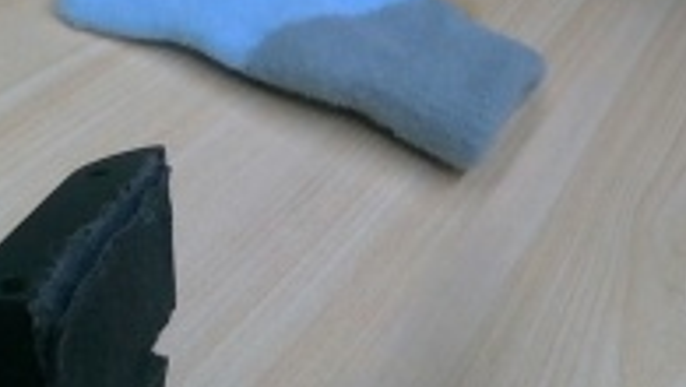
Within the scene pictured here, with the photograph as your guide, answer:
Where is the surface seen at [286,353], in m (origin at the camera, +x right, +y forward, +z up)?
(-0.011, 0.157, -0.032)

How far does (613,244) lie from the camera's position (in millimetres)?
196

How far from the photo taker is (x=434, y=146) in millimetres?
192

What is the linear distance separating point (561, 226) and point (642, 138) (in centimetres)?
5.3

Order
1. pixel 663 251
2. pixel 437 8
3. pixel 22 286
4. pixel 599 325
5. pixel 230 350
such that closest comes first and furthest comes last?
pixel 22 286 → pixel 230 350 → pixel 599 325 → pixel 663 251 → pixel 437 8

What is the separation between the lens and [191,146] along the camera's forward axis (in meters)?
0.187

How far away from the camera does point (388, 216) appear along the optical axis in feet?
0.609

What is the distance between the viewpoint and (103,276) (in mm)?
77

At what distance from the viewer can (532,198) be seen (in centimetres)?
20.1

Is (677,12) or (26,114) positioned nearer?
(26,114)

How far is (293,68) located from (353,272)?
57mm

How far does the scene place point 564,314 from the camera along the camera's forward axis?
177 mm

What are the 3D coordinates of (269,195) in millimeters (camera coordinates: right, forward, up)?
(-17, 182, 0)

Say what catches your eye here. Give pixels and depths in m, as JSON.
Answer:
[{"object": "plain glove", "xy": [304, 26], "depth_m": 0.205}]

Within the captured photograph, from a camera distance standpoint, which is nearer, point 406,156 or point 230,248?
point 230,248

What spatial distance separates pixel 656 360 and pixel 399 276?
0.203ft

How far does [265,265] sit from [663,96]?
0.494 feet

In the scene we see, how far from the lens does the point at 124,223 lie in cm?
8.3
